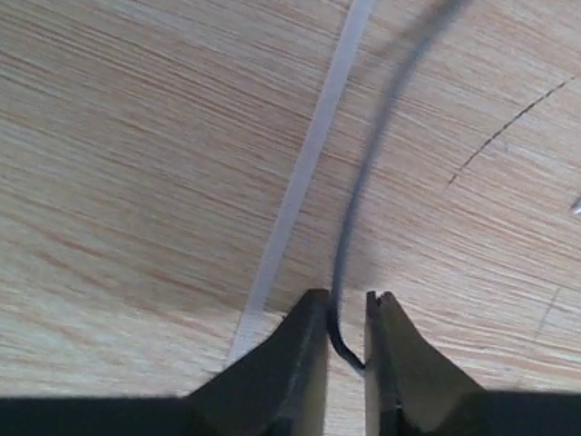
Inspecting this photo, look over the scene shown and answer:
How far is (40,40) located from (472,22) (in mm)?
94

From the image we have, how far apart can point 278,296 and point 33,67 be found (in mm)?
73

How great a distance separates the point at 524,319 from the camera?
17.4cm

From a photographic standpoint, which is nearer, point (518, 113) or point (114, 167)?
point (114, 167)

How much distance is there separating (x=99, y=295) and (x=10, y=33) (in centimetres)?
5.6

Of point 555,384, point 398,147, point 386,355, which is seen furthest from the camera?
point 555,384

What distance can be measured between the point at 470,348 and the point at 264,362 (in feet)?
0.32

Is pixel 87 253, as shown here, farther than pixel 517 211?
No

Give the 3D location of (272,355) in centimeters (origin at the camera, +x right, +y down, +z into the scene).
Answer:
(-0.3, 2.2, 9.9)

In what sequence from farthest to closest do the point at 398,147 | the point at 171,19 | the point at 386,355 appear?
1. the point at 398,147
2. the point at 171,19
3. the point at 386,355

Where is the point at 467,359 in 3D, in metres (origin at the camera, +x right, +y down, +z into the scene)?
(0.052, 0.041, 0.173)

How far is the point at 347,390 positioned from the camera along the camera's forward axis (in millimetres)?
164

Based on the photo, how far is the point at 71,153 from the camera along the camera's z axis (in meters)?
0.13

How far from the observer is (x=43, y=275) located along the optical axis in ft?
0.44

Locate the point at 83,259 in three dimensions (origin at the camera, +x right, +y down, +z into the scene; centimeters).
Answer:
(-4.4, 0.9, 13.5)

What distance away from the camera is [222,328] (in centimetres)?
14.8

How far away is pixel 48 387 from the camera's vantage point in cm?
14.1

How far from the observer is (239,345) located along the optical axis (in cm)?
15.1

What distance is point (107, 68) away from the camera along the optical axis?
0.12 meters

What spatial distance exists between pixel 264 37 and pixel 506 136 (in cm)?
6.8

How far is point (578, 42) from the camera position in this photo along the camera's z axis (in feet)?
0.50
